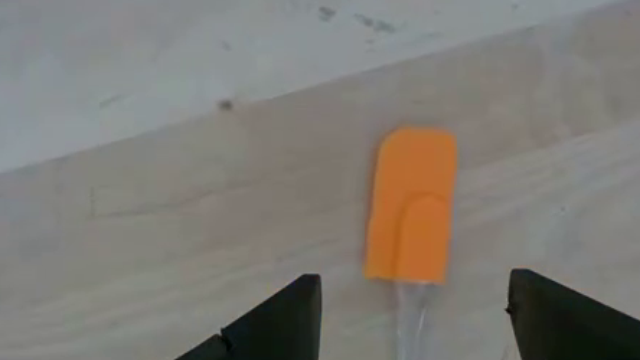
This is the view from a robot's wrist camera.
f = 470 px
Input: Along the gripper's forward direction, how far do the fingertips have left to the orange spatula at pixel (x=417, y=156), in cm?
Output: 7.5 cm.
